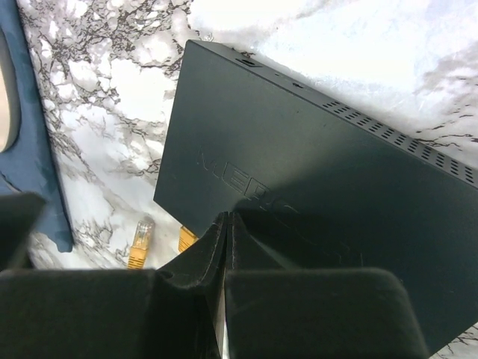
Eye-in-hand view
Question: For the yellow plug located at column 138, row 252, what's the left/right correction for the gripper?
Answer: left 7.9 cm

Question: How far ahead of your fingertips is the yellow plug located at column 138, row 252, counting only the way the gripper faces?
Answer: 3.1 cm

